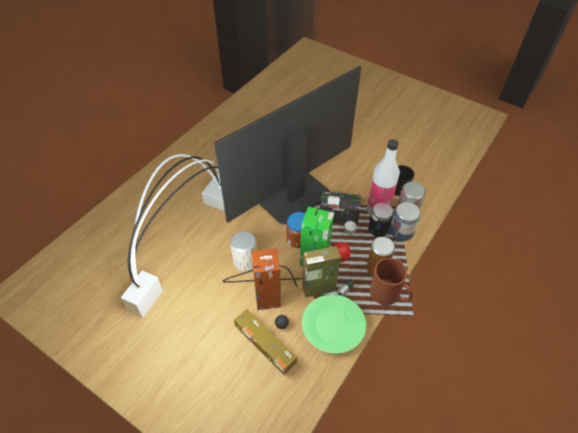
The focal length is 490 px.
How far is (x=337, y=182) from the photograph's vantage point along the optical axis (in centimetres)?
170.7

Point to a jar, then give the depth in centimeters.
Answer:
[404,221], 147.4 centimeters

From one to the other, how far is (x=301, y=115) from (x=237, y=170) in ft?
0.804

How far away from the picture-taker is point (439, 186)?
169.9 centimetres

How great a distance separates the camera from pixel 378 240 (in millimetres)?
1398

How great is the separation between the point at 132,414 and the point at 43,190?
1660 millimetres

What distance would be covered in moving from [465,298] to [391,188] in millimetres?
883

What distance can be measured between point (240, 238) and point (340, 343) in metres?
0.405

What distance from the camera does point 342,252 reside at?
1.457 metres

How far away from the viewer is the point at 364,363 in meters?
1.930

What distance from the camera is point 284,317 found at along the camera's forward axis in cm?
133.9

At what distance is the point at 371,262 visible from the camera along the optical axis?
56.14 inches

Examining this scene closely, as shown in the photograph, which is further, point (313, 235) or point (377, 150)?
point (377, 150)

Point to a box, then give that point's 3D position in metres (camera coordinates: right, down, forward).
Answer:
[320, 271], at (0.086, 0.150, 1.328)

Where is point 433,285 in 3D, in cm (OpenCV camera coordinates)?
(64.0, 30.5, 215.4)

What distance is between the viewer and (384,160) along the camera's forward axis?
1440mm

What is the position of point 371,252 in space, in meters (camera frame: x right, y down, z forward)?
(0.236, 0.102, 1.404)

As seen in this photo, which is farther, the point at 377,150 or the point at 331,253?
the point at 377,150

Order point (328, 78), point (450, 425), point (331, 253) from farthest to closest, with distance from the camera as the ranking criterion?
point (328, 78), point (450, 425), point (331, 253)
